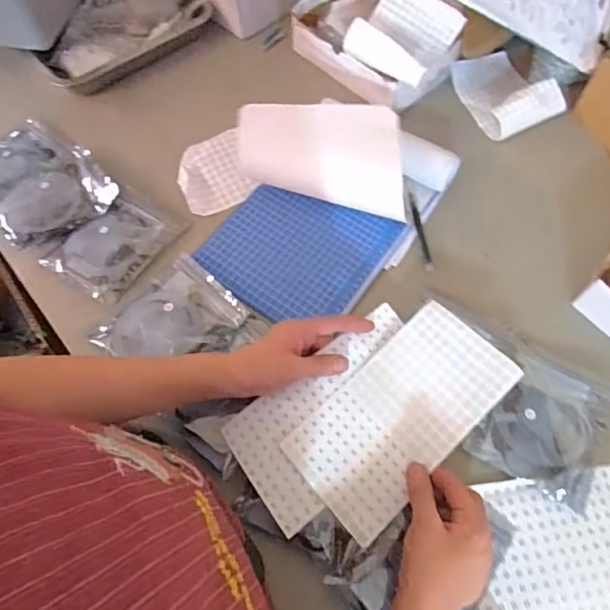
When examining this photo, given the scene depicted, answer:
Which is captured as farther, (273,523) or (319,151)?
(319,151)

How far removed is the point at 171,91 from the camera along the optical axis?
2.442 ft

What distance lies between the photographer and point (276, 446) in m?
0.497

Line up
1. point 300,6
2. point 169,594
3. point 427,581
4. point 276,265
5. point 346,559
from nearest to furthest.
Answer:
point 169,594 → point 427,581 → point 346,559 → point 276,265 → point 300,6

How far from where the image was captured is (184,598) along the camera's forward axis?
26.4 centimetres

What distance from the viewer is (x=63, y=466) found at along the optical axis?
0.270 metres

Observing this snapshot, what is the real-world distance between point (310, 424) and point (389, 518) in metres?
0.114

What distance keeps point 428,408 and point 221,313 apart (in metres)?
0.258

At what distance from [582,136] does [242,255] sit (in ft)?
1.610

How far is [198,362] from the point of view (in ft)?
1.611

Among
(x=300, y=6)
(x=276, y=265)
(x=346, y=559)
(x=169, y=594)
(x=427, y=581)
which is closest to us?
(x=169, y=594)

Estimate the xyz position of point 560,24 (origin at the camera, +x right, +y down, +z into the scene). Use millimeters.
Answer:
(369, -405, 629)

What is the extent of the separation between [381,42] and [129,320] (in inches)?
19.26

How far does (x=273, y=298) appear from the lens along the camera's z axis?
0.596 metres

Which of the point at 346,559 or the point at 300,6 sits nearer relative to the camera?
the point at 346,559

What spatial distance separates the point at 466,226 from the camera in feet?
2.029

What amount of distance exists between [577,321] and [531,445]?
6.45 inches

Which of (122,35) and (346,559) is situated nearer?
(346,559)

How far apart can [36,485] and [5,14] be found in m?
0.709

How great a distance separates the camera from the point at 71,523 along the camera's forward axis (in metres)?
0.249

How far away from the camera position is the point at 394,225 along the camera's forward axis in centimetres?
61.7

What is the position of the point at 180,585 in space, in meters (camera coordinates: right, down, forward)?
(-0.063, 0.143, 0.266)

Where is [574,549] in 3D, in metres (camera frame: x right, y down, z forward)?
(0.264, 0.235, 0.471)
